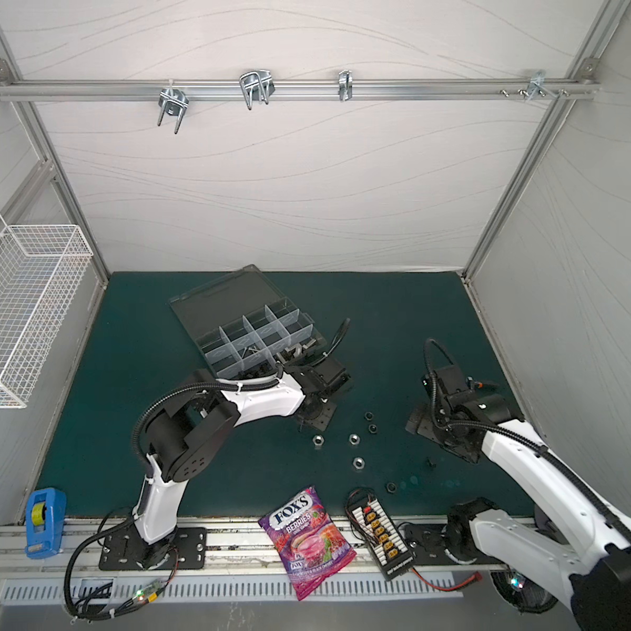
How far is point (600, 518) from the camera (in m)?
0.438
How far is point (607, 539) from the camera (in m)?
0.416
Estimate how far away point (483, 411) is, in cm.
57.7
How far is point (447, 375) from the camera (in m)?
0.662
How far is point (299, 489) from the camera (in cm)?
82.2
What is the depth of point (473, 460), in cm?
73.0
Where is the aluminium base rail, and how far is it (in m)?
(492, 539), 0.611 m
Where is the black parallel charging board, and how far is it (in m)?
(369, 515), 0.770 m
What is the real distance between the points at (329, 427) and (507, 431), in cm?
37.5
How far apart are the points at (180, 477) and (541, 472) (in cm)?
46.2
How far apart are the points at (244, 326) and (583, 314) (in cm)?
80.1
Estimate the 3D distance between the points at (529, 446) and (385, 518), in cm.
36.9
